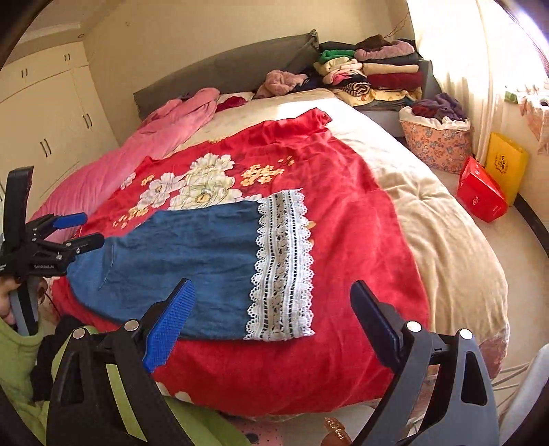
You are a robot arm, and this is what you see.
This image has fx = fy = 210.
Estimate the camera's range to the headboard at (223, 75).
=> Roughly 1.702 metres
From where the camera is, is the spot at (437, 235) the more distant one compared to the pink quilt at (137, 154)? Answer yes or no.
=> No
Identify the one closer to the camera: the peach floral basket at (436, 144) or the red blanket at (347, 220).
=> The red blanket
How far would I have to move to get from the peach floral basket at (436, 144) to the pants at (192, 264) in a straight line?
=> Roughly 1.459 metres
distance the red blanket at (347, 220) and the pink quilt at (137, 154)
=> Roughly 0.902 metres
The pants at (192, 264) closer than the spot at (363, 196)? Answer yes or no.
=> Yes
